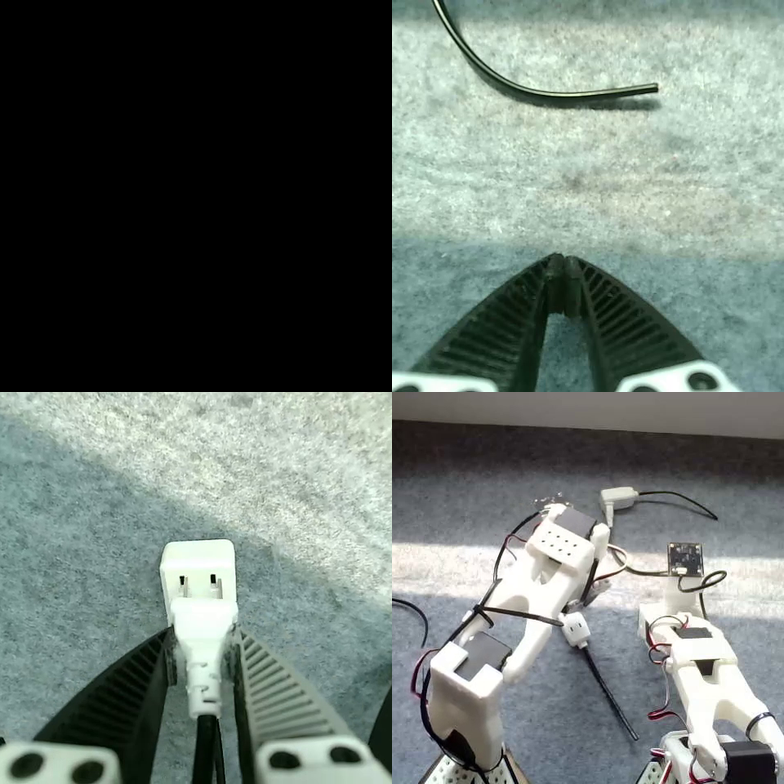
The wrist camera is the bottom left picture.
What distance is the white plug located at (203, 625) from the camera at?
12.9 centimetres
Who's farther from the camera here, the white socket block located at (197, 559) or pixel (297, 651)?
pixel (297, 651)
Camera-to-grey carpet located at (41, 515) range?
15.8 centimetres
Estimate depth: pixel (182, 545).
14.6 centimetres
